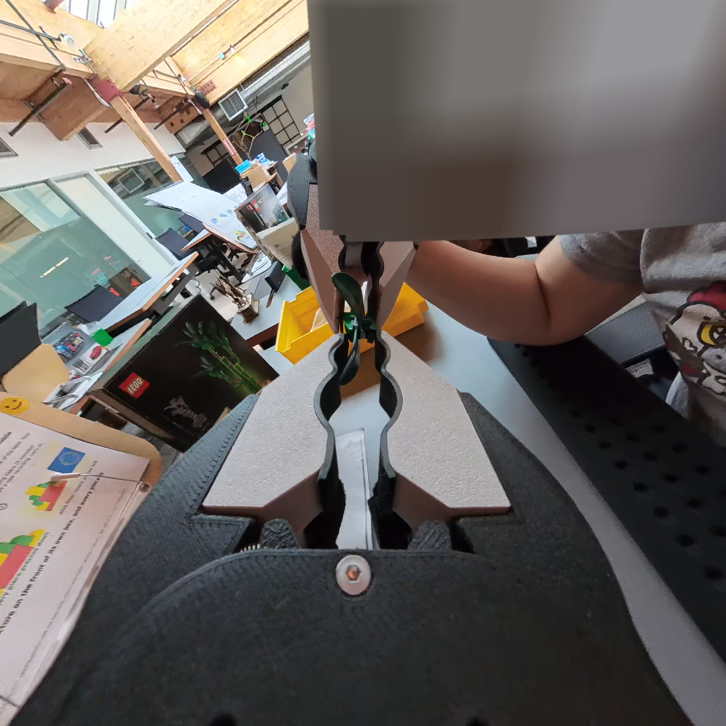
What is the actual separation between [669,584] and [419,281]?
323 mm

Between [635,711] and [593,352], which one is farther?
[593,352]

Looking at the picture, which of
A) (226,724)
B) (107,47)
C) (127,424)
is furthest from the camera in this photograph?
(107,47)

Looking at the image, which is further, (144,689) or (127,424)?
(127,424)

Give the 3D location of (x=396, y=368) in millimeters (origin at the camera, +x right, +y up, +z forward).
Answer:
(12, -2, 107)

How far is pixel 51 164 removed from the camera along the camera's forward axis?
4820mm

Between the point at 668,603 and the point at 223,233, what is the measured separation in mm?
1452

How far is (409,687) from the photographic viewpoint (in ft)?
0.129

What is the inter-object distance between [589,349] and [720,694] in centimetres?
29.3

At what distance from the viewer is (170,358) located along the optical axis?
0.426 metres

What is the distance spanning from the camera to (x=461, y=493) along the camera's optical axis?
6.7 cm

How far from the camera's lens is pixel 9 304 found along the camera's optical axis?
11.814ft

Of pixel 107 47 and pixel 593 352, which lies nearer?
pixel 593 352

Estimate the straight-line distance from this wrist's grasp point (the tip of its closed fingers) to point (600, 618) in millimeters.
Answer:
124

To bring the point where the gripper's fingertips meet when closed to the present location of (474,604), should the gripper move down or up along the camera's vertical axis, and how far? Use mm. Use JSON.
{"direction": "down", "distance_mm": 51}

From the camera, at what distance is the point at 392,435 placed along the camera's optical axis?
0.266 ft

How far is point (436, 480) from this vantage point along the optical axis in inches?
2.73

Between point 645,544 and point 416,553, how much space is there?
30.9 cm

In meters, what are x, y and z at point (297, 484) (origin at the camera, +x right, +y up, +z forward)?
(-0.015, -0.027, 0.068)

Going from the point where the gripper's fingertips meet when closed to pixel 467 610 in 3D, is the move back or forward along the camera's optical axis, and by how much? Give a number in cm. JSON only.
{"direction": "back", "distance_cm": 10.7}

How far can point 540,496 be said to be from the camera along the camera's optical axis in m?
0.066

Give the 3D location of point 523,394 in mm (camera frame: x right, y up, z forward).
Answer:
(208, -41, 396)

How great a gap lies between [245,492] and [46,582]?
418 mm

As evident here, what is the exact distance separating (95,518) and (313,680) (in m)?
0.461

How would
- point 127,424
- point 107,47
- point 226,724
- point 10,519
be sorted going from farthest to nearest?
1. point 107,47
2. point 127,424
3. point 10,519
4. point 226,724

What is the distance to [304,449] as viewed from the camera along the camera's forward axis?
0.253ft

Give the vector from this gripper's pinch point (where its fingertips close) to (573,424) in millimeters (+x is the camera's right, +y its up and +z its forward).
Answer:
(223, -79, 170)
